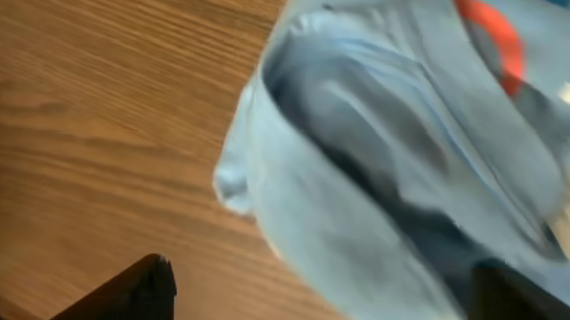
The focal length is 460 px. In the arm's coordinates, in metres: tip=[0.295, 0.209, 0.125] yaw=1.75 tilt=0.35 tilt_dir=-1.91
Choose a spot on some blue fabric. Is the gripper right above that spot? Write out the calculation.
Blue fabric: at (398, 169)
Spot straight below the gripper: (383, 160)
Error right in the picture ≈ 0.005 m
Error up in the picture ≈ -0.003 m
Picture right, in the arm's axes = (cos(yaw), sin(yaw)) = (cos(1.75), sin(1.75)) = (-0.178, 0.984)
Picture up, in the arm's axes = (-sin(yaw), cos(yaw)) = (-0.984, -0.178)
Move = error right * picture right + error up * picture up = 0.005 * (-0.178, 0.984) + (-0.003) * (-0.984, -0.178) = (0.002, 0.005) m
Target = tip + move = (0.295, 0.209) + (0.002, 0.005) = (0.297, 0.214) m
Length of the move = sqrt(0.002^2 + 0.005^2) = 0.005 m
Lined up (within 0.02 m)? 0.005 < 0.02, so yes
